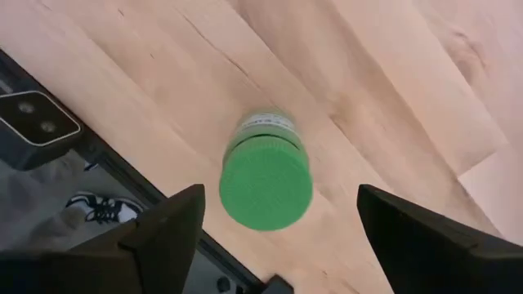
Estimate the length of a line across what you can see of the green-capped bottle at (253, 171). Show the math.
Physical span ≈ 4.0 cm
Edge pixels: (222, 171), (309, 171)
Span in pixels = 309 - 222 = 87 px
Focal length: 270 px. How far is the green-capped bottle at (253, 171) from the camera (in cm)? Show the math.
Distance from the camera = focal length × physical span / span in pixels = 270 × 4.0 / 87 = 12.4 cm
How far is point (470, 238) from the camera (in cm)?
6.3
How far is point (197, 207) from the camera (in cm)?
9.5
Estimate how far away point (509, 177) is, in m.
0.22
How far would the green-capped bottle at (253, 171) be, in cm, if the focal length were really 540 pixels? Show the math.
Distance from the camera = focal length × physical span / span in pixels = 540 × 4.0 / 87 = 24.8 cm
